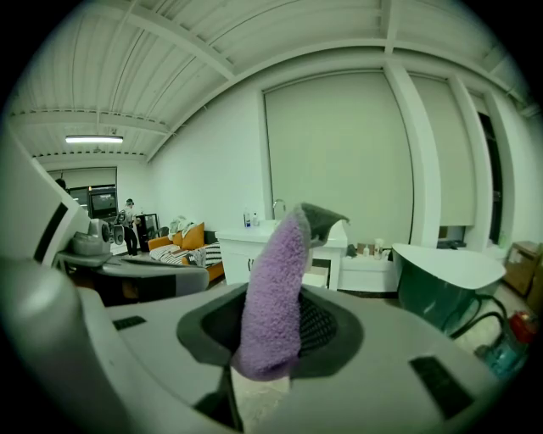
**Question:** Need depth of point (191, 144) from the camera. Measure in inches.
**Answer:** Roughly 70.9 in.

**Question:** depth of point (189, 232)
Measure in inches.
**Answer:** Roughly 68.7 in.

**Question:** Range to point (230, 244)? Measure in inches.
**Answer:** Roughly 39.9 in.

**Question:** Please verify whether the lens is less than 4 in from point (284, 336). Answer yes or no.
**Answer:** Yes.

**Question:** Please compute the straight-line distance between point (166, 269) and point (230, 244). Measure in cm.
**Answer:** Roughly 97.7 cm.

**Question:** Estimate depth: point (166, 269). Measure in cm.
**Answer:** Roughly 8.7 cm.

